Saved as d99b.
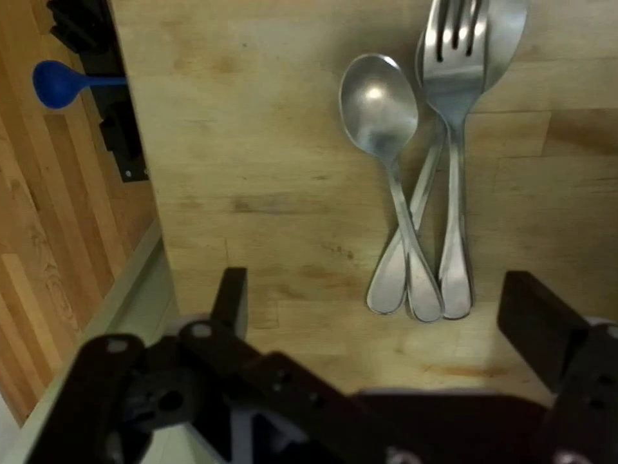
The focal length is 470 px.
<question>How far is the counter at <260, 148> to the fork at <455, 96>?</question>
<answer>I get 9.7 cm.</answer>
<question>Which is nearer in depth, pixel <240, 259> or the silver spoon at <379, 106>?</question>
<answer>I'd say the silver spoon at <379, 106>.</answer>
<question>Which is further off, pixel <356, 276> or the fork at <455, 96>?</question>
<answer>Pixel <356, 276> is the farther one.</answer>
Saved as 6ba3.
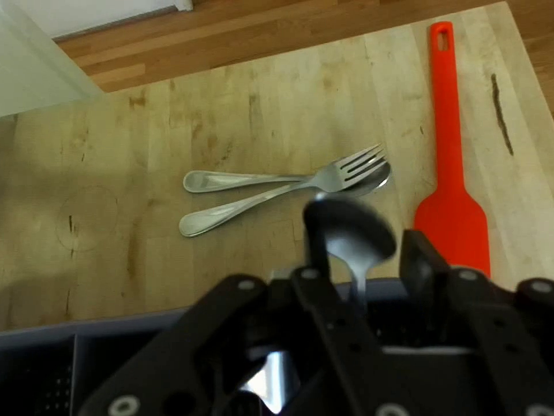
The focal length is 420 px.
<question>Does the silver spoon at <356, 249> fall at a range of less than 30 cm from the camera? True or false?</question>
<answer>True.</answer>
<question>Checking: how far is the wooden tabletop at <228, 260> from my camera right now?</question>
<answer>Depth: 37.6 cm.</answer>
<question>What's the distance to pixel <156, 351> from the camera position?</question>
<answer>Approximately 9.3 cm.</answer>
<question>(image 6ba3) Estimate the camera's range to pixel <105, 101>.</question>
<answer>Its depth is about 47.0 cm.</answer>
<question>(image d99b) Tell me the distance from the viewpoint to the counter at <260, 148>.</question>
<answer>Roughly 24.5 cm.</answer>
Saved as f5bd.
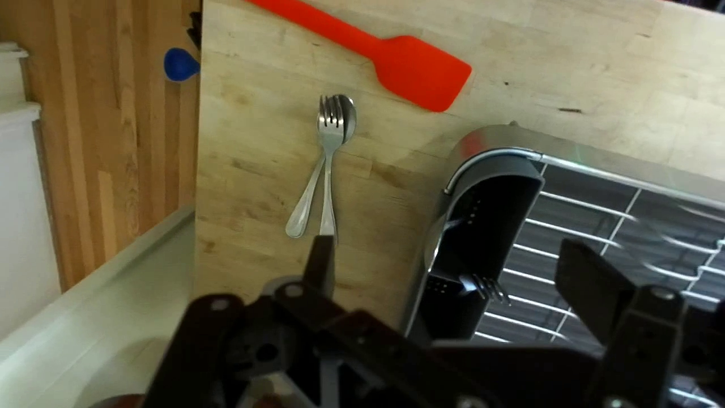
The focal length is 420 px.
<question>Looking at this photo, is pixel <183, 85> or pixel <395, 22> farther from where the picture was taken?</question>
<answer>Pixel <183, 85> is farther.</answer>
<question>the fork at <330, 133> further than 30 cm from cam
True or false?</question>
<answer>True.</answer>
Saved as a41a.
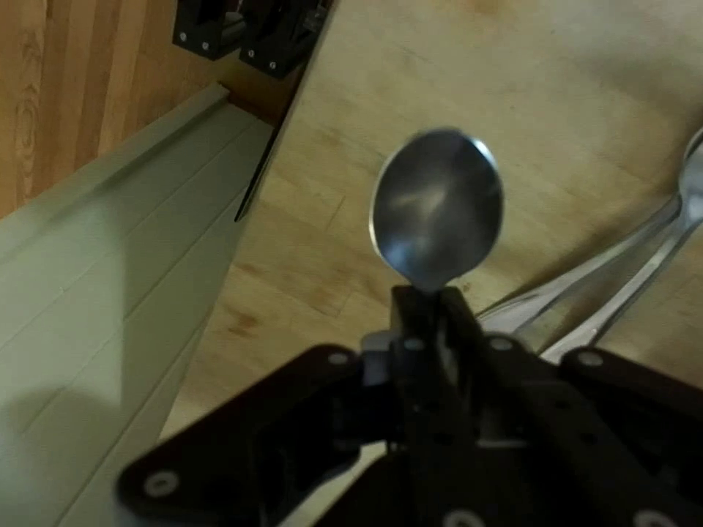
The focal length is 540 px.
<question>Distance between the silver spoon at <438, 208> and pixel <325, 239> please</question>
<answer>Close to 11.6 cm.</answer>
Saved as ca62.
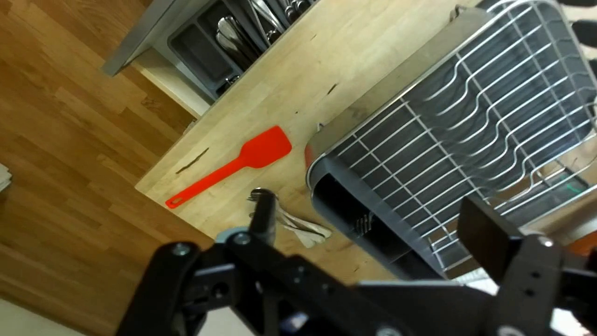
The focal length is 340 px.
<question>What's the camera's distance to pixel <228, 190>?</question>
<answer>It's 62.2 cm away.</answer>
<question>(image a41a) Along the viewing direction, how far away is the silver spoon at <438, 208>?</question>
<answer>About 15.6 cm from the camera.</answer>
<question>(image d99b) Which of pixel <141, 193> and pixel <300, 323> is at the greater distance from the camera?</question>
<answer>The more distant is pixel <141, 193>.</answer>
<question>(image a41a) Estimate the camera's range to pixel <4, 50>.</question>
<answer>Somewhere near 124.5 cm.</answer>
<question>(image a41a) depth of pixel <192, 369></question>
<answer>Its depth is about 34.1 cm.</answer>
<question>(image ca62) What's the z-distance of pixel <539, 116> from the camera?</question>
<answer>It's roughly 50.8 cm from the lens.</answer>
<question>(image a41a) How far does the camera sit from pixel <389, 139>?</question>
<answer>Approximately 22.9 cm.</answer>
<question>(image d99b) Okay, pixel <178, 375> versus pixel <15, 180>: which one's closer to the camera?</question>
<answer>Pixel <178, 375> is nearer.</answer>
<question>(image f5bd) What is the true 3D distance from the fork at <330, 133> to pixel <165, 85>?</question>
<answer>Just about 121.4 cm.</answer>
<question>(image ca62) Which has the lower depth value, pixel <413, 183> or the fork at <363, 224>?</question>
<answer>The fork at <363, 224>.</answer>
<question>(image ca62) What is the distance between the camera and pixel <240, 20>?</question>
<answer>61.2 cm, roughly.</answer>
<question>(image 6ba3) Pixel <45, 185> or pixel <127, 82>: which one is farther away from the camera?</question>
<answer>That would be pixel <127, 82>.</answer>
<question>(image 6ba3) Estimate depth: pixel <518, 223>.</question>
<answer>I'd say 32.9 cm.</answer>
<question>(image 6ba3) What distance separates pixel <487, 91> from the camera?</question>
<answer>About 37.4 cm from the camera.</answer>
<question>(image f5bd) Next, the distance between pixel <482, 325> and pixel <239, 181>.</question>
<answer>The distance is about 32.7 cm.</answer>
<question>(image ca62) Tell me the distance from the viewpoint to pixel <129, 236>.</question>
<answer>Pixel <129, 236> sits about 187.8 cm away.</answer>
